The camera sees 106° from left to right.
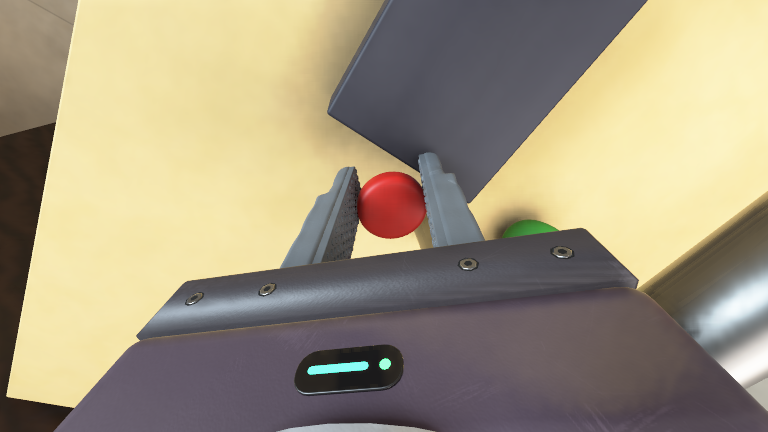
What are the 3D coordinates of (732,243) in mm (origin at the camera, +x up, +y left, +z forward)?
(-7, -93, 78)

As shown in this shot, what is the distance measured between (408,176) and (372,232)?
38 millimetres

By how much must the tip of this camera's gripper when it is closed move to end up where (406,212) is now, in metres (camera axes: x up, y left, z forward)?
(-0.022, -0.009, -0.022)

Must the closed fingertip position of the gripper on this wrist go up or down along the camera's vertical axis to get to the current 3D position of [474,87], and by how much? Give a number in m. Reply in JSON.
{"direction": "up", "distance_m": 0.047}

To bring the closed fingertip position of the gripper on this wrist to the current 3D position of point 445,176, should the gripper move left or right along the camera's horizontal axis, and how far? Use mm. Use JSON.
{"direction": "right", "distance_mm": 26}

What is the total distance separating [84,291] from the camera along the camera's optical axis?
25.6 cm

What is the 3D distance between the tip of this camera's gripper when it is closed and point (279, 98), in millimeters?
94

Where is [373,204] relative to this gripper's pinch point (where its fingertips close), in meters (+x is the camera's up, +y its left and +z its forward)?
(-0.018, 0.009, -0.026)

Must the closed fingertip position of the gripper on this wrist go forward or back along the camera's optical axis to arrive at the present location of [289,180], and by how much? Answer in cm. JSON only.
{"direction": "forward", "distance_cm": 4.3}

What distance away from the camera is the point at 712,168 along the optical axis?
0.881ft

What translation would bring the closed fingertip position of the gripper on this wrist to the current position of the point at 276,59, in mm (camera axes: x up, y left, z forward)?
(76, 72, 1)

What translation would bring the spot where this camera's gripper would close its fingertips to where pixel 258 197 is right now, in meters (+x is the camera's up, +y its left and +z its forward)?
(-0.009, 0.103, 0.047)

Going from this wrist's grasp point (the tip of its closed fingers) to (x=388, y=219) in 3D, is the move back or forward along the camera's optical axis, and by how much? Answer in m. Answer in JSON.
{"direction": "back", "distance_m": 0.021}

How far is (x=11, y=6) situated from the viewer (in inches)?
30.75

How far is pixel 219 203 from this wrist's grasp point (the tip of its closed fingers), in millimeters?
142

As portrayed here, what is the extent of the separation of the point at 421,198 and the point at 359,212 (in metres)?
0.035

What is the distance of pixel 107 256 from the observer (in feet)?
0.792

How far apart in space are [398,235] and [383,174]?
0.122 feet

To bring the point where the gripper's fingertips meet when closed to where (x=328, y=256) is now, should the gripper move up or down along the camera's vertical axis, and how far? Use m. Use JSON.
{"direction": "down", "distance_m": 0.039}

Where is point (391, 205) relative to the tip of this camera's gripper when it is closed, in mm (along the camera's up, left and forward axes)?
(-18, 0, -25)
